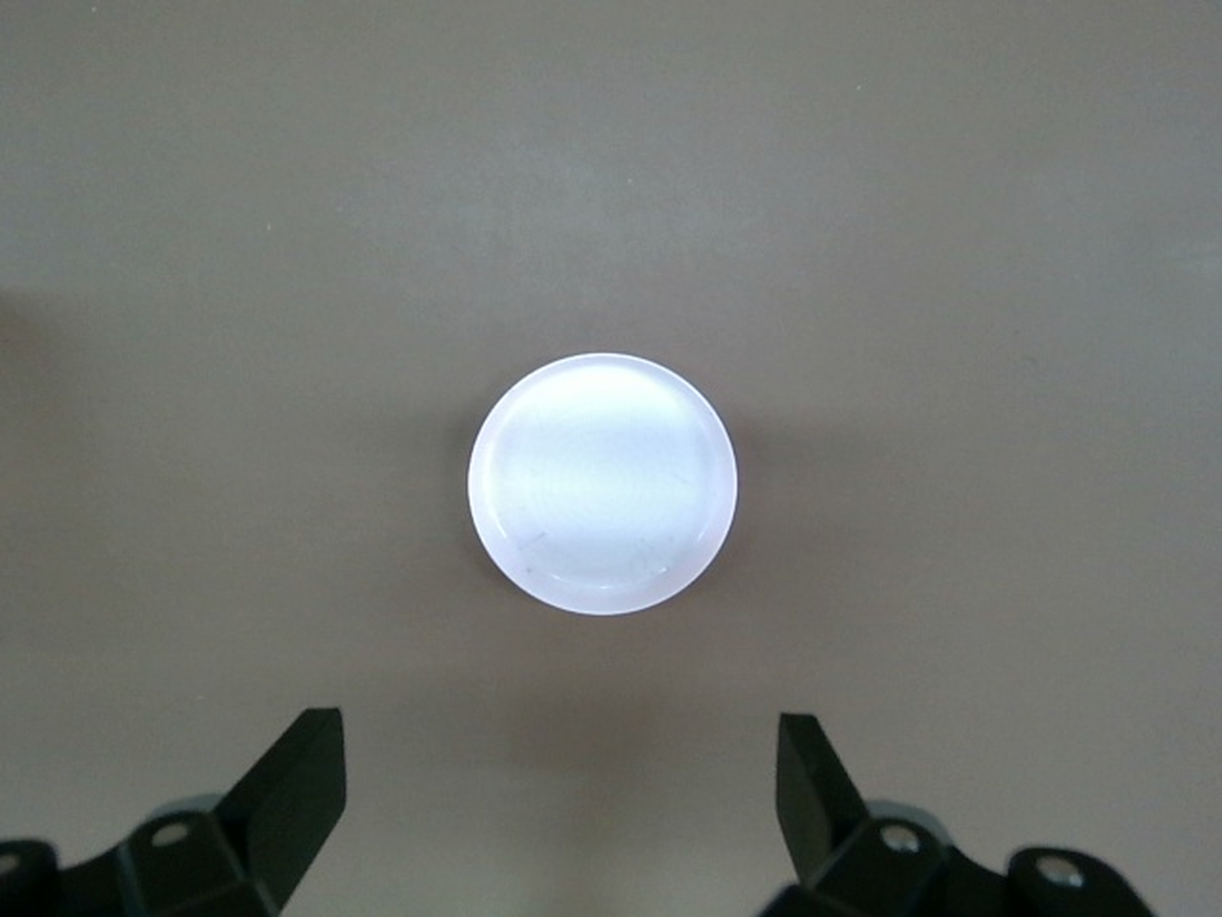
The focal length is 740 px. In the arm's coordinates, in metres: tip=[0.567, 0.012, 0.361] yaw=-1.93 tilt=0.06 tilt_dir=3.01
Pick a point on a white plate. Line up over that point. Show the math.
White plate: at (604, 478)
Spot straight below the gripper: (588, 457)
Gap right in the image ≈ 0.011 m
Gap up in the image ≈ -0.015 m
Image right, in the arm's axes = (cos(yaw), sin(yaw)) = (cos(-1.93), sin(-1.93)) = (-0.352, -0.936)
Image up, in the arm's axes = (-sin(yaw), cos(yaw)) = (0.936, -0.352)
Move = gap right × image right + gap up × image up = 0.011 × (-0.352, -0.936) + (-0.015) × (0.936, -0.352) = (-0.018, -0.005) m
New position = tip + move = (0.567, 0.012) + (-0.018, -0.005) = (0.549, 0.007) m
Length of the move = √((-0.018)² + (-0.005)²) = 0.019 m
Lined up before moving (within 0.02 m)? 0.019 < 0.02, so yes
